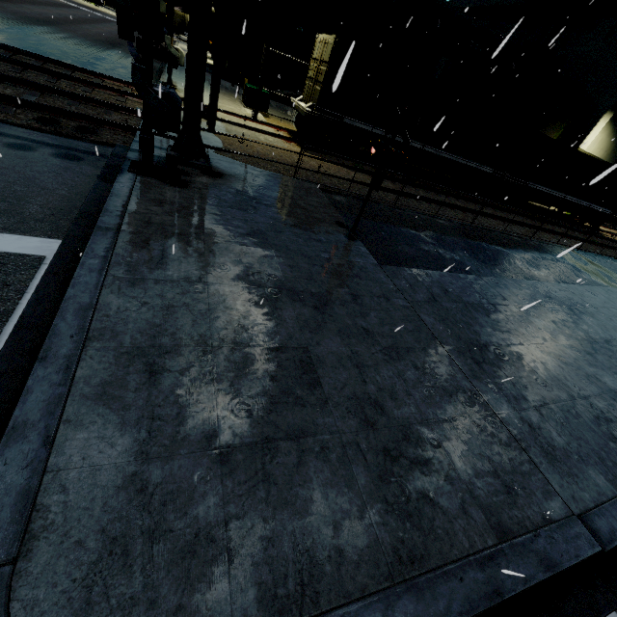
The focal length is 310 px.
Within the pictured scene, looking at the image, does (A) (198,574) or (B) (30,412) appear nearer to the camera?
(A) (198,574)

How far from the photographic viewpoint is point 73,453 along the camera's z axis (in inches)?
95.4

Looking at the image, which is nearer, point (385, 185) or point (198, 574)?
point (198, 574)

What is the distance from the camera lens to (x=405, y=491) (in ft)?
9.96

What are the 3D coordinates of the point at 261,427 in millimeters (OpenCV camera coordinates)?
(-467, 1188, 3078)

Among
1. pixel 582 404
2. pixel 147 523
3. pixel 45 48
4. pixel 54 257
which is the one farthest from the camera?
pixel 45 48

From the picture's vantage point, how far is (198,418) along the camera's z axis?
295cm

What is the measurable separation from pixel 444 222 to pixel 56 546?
13.6 meters

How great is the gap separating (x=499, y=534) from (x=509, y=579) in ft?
1.21

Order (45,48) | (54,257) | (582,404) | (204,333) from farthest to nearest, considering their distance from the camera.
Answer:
(45,48) → (582,404) → (54,257) → (204,333)

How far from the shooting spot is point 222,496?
2512mm

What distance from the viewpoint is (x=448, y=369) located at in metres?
4.76

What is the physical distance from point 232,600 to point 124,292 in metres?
3.36

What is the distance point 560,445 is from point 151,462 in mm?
5059

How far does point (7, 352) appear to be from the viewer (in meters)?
3.06

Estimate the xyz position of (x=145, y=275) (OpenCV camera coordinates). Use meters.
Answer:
(-2.26, -0.46, 4.26)

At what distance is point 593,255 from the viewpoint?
17562 millimetres

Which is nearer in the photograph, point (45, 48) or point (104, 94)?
point (104, 94)

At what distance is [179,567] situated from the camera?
211cm

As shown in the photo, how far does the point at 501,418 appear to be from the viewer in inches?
168

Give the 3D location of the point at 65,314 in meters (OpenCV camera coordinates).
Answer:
(-2.64, 0.07, 3.34)

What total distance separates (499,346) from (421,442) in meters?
3.30

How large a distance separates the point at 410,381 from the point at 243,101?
20.1 metres
